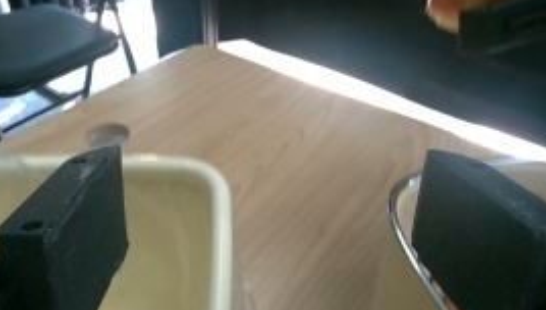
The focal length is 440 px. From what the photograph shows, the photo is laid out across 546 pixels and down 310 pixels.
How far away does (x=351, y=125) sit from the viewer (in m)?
0.518

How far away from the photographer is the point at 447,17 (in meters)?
0.241

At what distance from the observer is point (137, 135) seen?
18.97 inches

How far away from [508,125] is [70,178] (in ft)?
4.576

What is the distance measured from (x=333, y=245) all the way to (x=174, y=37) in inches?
53.06

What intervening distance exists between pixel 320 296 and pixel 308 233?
6.3 centimetres

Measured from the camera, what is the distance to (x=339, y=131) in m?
0.507

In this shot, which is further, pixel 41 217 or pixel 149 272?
pixel 149 272

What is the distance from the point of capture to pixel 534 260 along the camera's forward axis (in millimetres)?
73

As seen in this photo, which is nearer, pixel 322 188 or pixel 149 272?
pixel 149 272

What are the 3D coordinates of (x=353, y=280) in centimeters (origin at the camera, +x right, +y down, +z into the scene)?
(6.2, 9.8, 35.0)

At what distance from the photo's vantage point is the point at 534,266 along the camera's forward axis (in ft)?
0.240

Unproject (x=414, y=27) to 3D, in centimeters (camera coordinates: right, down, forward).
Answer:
(40.1, -36.4, 131.3)

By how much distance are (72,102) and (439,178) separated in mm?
1617

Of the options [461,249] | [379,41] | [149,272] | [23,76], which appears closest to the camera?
[461,249]

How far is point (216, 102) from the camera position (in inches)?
21.40

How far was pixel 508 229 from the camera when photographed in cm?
7.9
